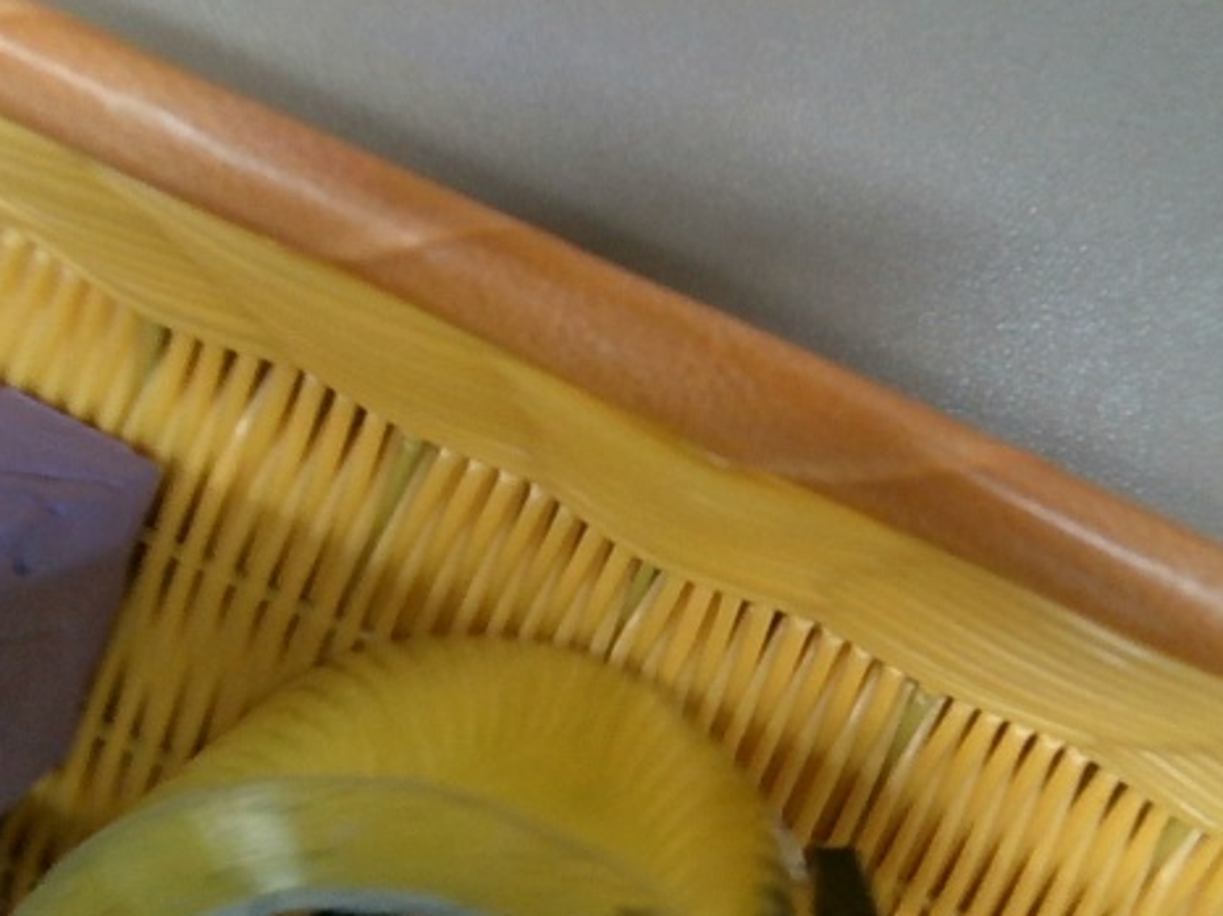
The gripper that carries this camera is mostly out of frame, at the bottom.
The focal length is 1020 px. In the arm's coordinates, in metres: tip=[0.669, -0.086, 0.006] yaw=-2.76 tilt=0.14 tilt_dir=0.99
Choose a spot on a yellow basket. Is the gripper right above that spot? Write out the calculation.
Yellow basket: pixel (1124, 765)
Going straight down, the gripper lands at: (607, 885)
Gap right in the image ≈ 0.077 m
Gap up in the image ≈ 0.026 m
Image right, in the arm's axes = (cos(yaw), sin(yaw)) = (cos(-2.76), sin(-2.76)) = (-0.928, -0.372)
Image up, in the arm's axes = (-sin(yaw), cos(yaw)) = (0.372, -0.928)
Move = gap right × image right + gap up × image up = 0.077 × (-0.928, -0.372) + 0.026 × (0.372, -0.928) = (-0.062, -0.053) m
New position = tip + move = (0.669, -0.086) + (-0.062, -0.053) = (0.607, -0.139) m
Distance to move = √((-0.062)² + (-0.053)²) = 0.082 m
Lined up (within 0.02 m)? 0.082 ≥ 0.02, so no
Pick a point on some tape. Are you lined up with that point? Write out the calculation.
Tape: pixel (513, 796)
Going straight down, the gripper lands at: (607, 885)
Gap right in the image ≈ 0.000 m
Gap up in the image ≈ 0.040 m
Image right, in the arm's axes = (cos(yaw), sin(yaw)) = (cos(-2.76), sin(-2.76)) = (-0.928, -0.372)
Image up, in the arm's axes = (-sin(yaw), cos(yaw)) = (0.372, -0.928)
Move = gap right × image right + gap up × image up = 0.000 × (-0.928, -0.372) + 0.040 × (0.372, -0.928) = (0.015, -0.037) m
New position = tip + move = (0.669, -0.086) + (0.015, -0.037) = (0.684, -0.123) m
Distance to move = √(0.015² + (-0.037)²) = 0.040 m
Lined up (within 0.02 m)? 0.040 ≥ 0.02, so no
